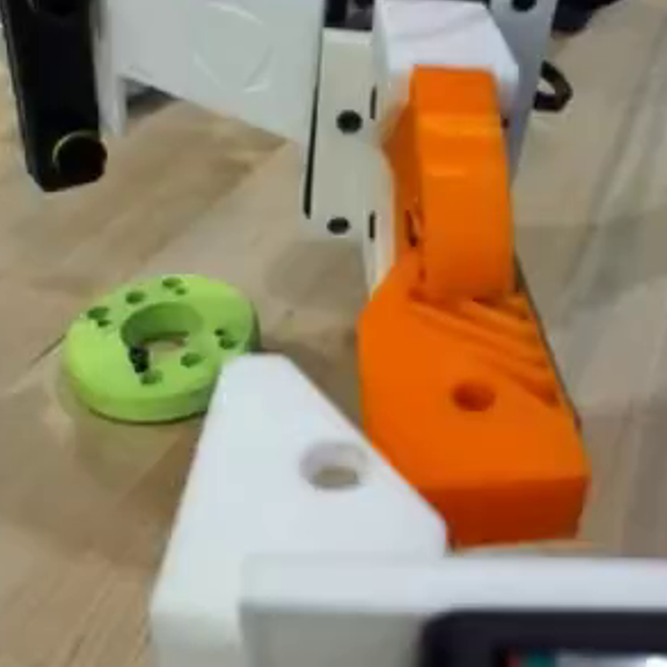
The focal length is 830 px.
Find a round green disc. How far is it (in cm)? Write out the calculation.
Position in the image: (158, 334)
Opposite edges: (65, 348), (254, 348)
Size in the image = 254 - 65 = 189 px
True size ~ 8.6 cm
Distance = focal length * true size / size in the image = 830 * 8.6 / 189 = 37.8 cm
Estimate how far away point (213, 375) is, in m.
0.373
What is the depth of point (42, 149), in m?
0.305
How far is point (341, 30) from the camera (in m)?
0.240
